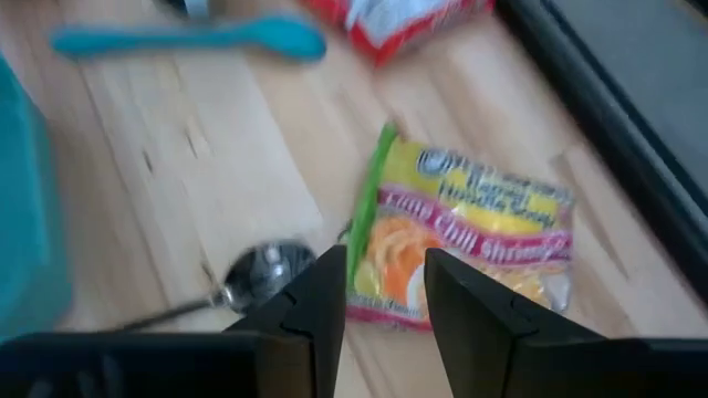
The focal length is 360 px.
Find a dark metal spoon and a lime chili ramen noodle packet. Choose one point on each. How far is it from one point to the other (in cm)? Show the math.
Dark metal spoon: at (273, 261), depth ≈ 19.4 cm
Lime chili ramen noodle packet: at (438, 200), depth ≈ 20.6 cm
Gap across the image ≈ 9.8 cm
Depth gap = 20.6 - 19.4 = 1.2 cm
Straight-line distance = sqrt(gap across the image^2 + depth gap^2) = sqrt(9.8^2 + 1.2^2) = 9.9 cm
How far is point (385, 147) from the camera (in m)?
0.225
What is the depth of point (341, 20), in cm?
26.7
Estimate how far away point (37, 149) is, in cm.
17.4
